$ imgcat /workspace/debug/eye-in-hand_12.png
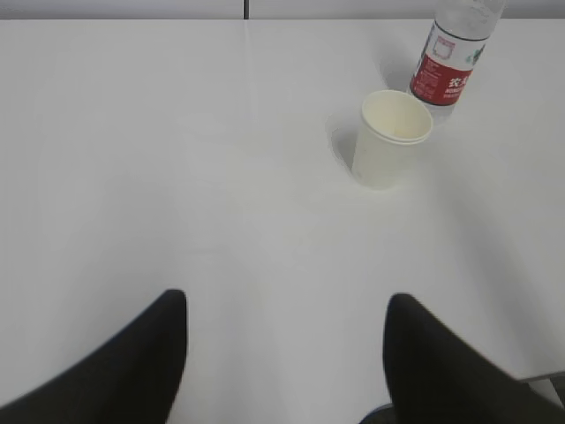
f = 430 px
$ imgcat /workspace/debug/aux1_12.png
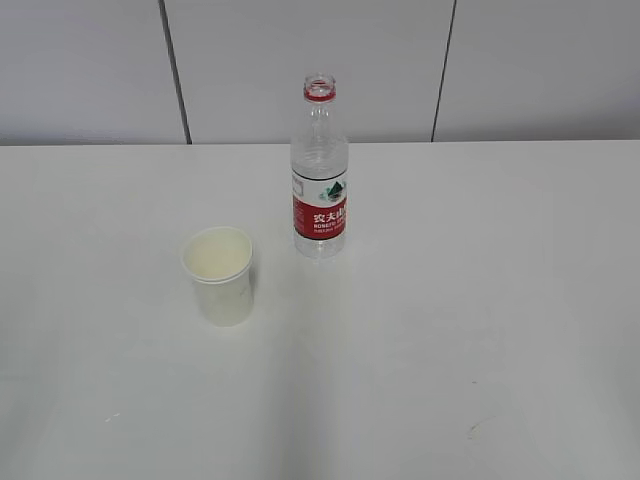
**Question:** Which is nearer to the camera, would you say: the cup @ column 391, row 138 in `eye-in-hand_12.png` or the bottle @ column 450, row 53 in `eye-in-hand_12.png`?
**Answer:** cup

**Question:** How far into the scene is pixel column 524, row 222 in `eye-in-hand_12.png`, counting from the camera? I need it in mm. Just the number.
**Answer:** 457

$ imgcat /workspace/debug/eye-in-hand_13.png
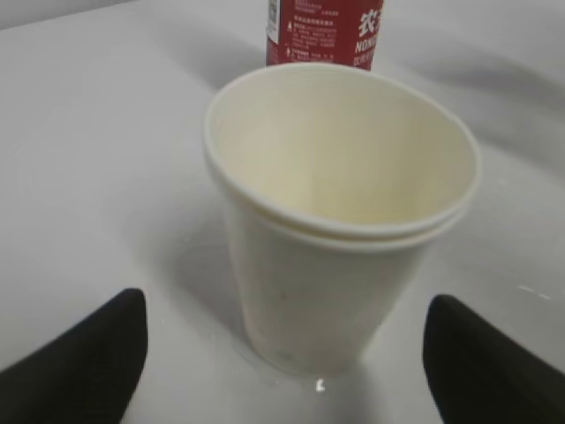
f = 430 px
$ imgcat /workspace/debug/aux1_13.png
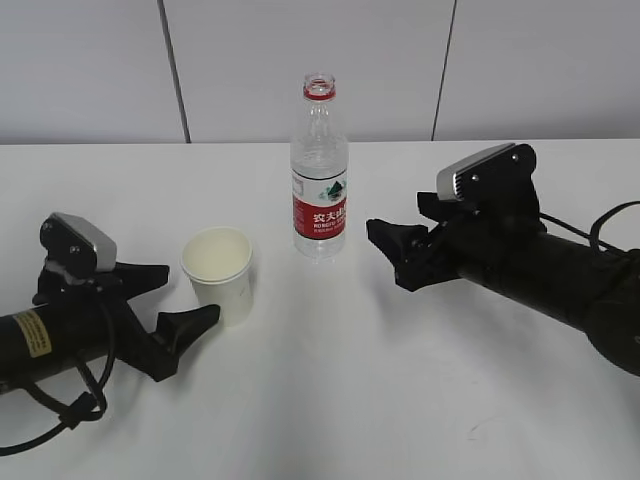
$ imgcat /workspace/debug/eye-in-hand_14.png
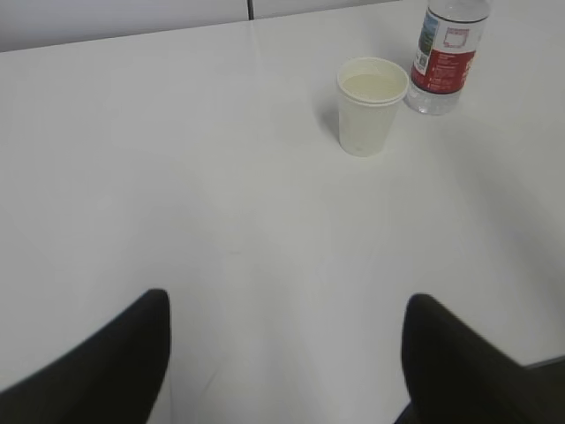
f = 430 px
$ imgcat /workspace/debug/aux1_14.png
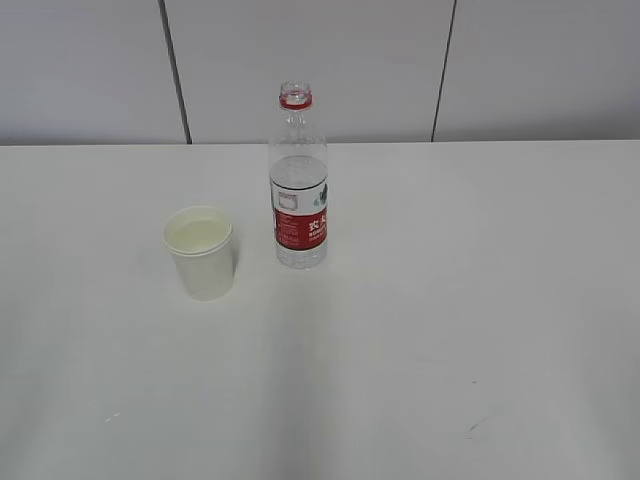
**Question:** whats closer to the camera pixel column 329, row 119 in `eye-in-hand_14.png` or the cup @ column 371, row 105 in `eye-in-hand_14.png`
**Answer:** cup @ column 371, row 105 in `eye-in-hand_14.png`

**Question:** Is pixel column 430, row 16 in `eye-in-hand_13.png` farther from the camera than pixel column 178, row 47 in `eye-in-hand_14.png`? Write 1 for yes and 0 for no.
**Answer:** 0

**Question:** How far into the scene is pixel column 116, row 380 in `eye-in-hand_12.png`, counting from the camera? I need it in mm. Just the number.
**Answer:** 76

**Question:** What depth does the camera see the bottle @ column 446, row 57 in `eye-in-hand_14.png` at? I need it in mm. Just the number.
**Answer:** 474

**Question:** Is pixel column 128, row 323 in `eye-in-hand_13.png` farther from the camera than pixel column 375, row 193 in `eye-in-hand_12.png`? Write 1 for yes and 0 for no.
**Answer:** 0

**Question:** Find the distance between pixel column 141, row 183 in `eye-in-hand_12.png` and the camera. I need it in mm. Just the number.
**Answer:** 445

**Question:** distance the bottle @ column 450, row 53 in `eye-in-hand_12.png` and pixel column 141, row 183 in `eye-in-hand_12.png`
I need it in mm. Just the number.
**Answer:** 357

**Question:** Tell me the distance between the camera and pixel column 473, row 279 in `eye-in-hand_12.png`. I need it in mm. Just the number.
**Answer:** 405

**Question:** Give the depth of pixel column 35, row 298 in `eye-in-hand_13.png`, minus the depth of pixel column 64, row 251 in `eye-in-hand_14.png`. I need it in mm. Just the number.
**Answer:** -242

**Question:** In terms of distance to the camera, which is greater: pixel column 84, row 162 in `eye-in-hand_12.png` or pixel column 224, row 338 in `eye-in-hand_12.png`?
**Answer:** pixel column 84, row 162 in `eye-in-hand_12.png`

